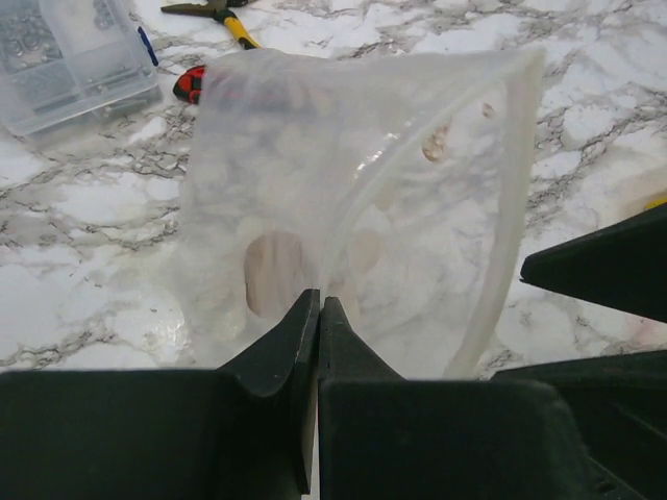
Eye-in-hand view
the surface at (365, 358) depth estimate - 0.086 m.
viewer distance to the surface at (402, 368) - 0.381 m.
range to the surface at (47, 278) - 0.359 m.
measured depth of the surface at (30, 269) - 0.359 m.
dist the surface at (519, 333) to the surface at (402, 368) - 0.123 m.
